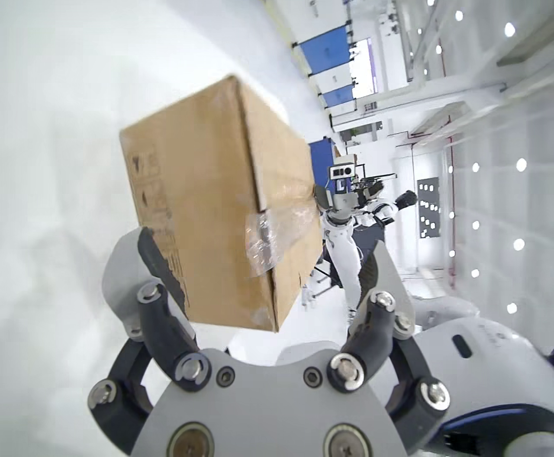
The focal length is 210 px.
How far is the surface at (109, 183) located from the box at pixel (207, 195)? Measure in centimetres. 11.9 centimetres.
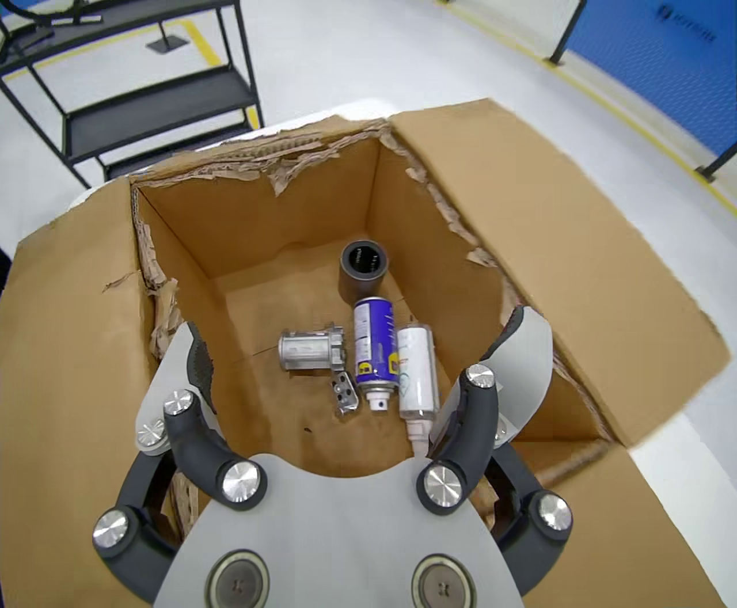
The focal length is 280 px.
How far is the white spray bottle at pixel (418, 368) located from the surface at (397, 212)? Measure in centimetres. 16.0 centimetres.
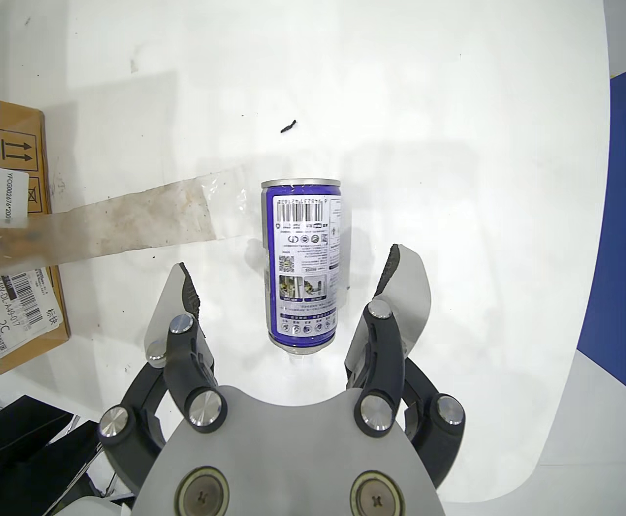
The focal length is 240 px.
How far is the surface at (323, 62) located from the surface at (62, 225)? Measure in centimetres. 26.1 centimetres.
